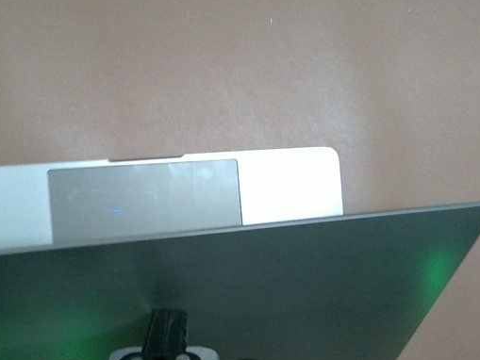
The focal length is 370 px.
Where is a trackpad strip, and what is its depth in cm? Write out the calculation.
Position in the image: (143, 199)
Edges: (51, 207), (239, 191)
Size in the image = sqrt((239 - 51)^2 + (207 - 191)^2) = 189 px
True size: about 13.4 cm
Distance = focal length * true size / size in the image = 370 * 13.4 / 189 = 26.2 cm
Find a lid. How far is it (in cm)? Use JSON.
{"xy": [284, 295], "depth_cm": 19.5}
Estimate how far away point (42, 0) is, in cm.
25.8
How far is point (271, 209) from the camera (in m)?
0.28
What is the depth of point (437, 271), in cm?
21.9
